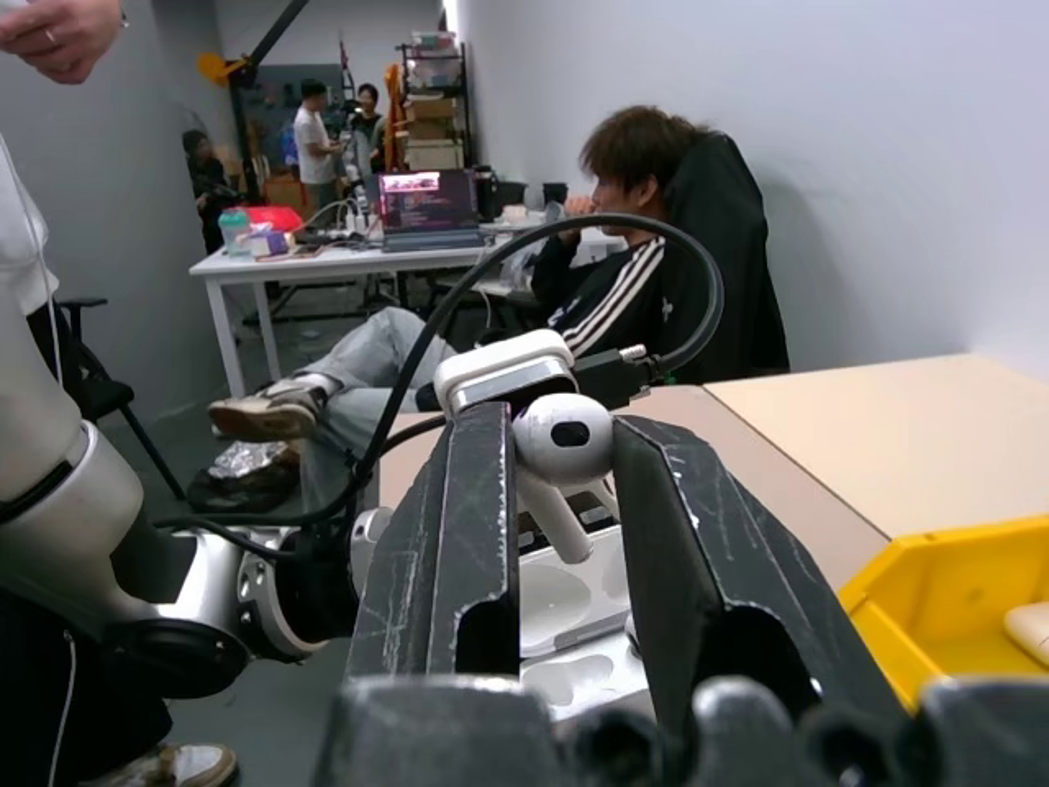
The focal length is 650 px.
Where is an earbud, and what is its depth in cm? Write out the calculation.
Location: (563, 435)
Edges: (563, 394), (563, 486)
Size in the image = 486 - 394 = 92 px
Physical size ~ 1.5 cm
Depth = focal length * physical size / size in the image = 650 * 1.5 / 92 = 10.6 cm
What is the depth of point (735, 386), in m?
0.770
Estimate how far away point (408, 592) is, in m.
0.061
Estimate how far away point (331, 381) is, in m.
1.246
